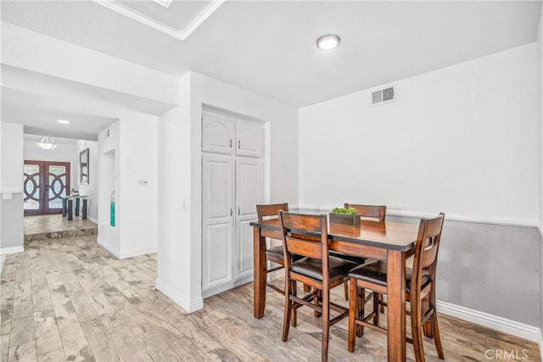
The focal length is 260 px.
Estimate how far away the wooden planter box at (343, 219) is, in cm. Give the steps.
Opposite edges: (329, 218), (360, 221)
Physical size ≈ 26.2 cm
Apparent size = √((360 − 329)² + (221 − 218)²) = 31 px
Distance = focal length × physical size / apparent size = 260 × 26.2 / 31 = 219.7 cm
